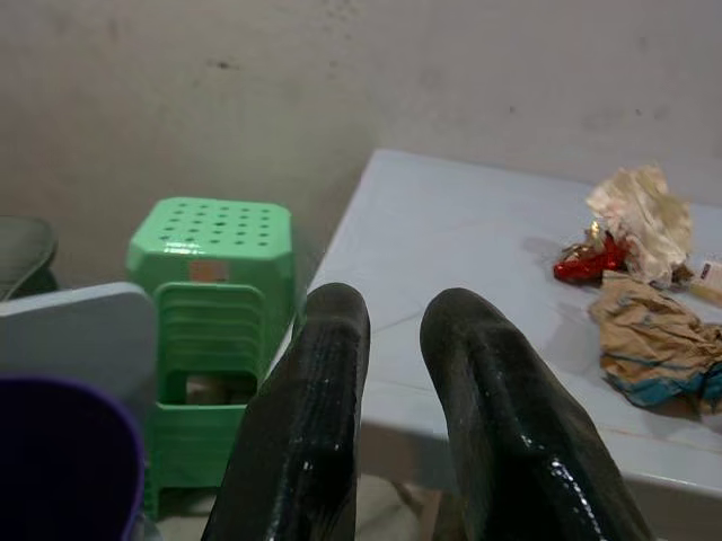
The z-distance from the camera to the spot at pixel [150, 87] is 36.2 inches.
The image puts the spot at pixel [583, 115] at a depth of 35.2 inches.
Between the spot at pixel [674, 319] and the spot at pixel [28, 236], the one lying at greater depth is the spot at pixel [28, 236].
The range from the camera to the spot at pixel [223, 407] is 34.5 inches.
Looking through the camera, the spot at pixel [421, 78] is about 34.7 inches away.
In camera coordinates, the spot at pixel [371, 89] has a depth of 35.2 inches.
A string stretched from the spot at pixel [223, 407] to the spot at pixel [421, 78] would measure 29.2 inches.
